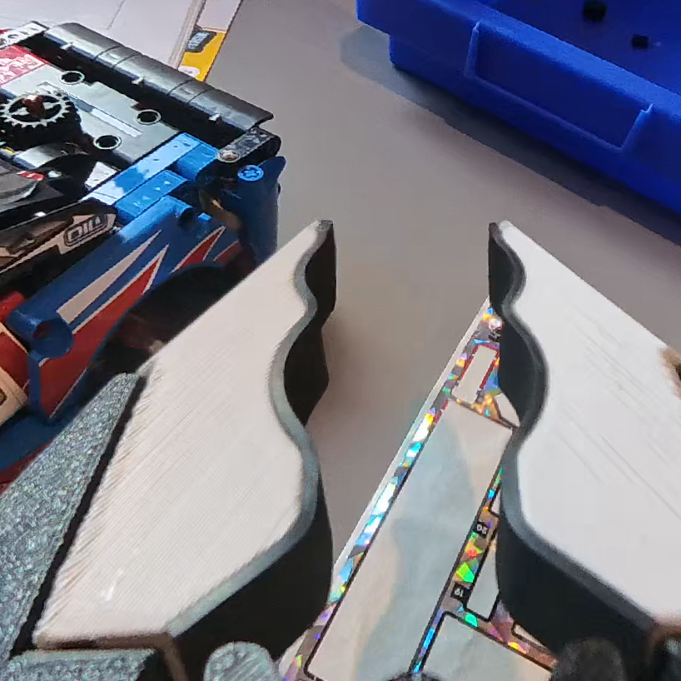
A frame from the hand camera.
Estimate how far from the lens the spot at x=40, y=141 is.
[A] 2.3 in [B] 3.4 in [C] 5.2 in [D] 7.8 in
D
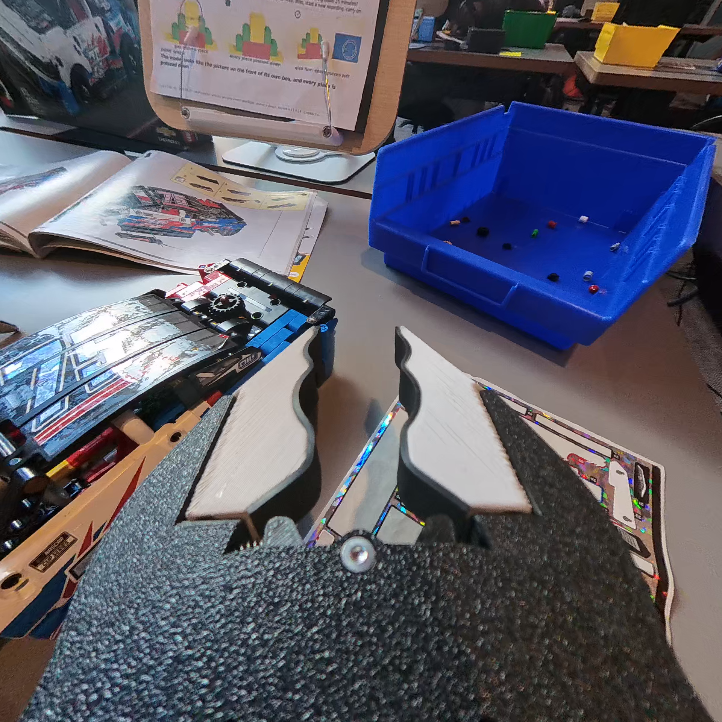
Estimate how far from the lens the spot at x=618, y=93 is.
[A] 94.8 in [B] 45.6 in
B
